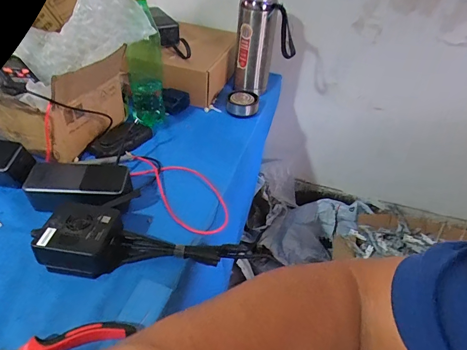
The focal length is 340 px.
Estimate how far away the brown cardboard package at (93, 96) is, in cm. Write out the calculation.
Endpoints: (125, 45), (55, 159)
Real size ≈ 21.7 cm
Size in pixels = sqrt((125 - 55)^2 + (159 - 45)^2) = 134 px
Depth = focal length * real size / size in pixels = 340 * 21.7 / 134 = 55.1 cm
